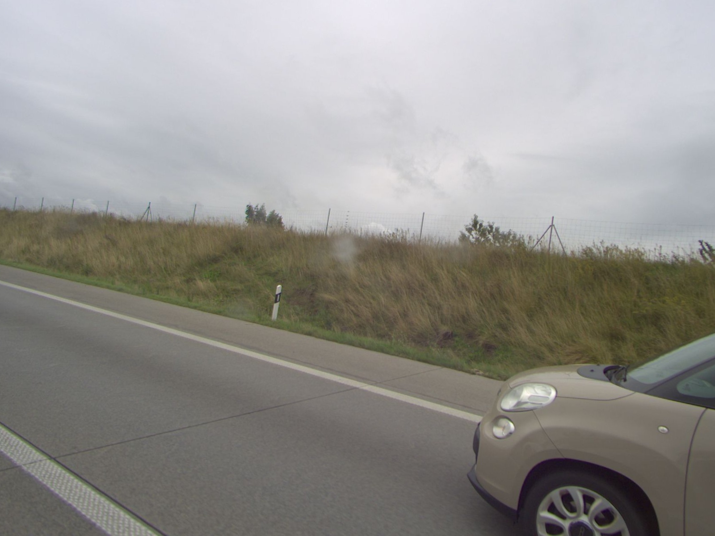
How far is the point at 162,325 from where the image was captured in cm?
944

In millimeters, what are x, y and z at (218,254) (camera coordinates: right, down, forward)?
(-6703, -617, 21941)

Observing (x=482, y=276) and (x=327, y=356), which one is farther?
(x=482, y=276)

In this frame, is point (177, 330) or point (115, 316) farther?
point (115, 316)

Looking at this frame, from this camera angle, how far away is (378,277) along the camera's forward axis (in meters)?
16.4

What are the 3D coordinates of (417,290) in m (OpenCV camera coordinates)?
(2.06, 0.74, 14.99)

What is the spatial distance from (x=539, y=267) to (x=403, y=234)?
6.08 metres

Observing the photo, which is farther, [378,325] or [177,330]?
[378,325]

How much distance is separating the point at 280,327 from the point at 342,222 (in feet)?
32.7

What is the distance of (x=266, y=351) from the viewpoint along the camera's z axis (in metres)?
8.04

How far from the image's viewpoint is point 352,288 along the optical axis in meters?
16.1

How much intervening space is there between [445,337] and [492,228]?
43.8 ft

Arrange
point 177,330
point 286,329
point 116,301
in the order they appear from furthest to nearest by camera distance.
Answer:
1. point 116,301
2. point 286,329
3. point 177,330

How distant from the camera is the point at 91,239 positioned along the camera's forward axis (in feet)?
93.1

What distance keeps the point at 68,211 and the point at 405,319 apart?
3148 cm

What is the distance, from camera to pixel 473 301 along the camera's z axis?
1344 cm

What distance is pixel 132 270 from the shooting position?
2267cm

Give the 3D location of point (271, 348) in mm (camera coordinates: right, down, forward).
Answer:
(-1597, 1452, 8310)

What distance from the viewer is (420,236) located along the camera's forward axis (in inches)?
710

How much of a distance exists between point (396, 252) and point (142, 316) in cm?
995

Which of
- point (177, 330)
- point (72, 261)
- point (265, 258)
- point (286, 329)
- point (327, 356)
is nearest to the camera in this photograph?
point (327, 356)

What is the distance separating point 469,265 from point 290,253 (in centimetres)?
839

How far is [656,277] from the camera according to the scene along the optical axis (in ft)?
41.1
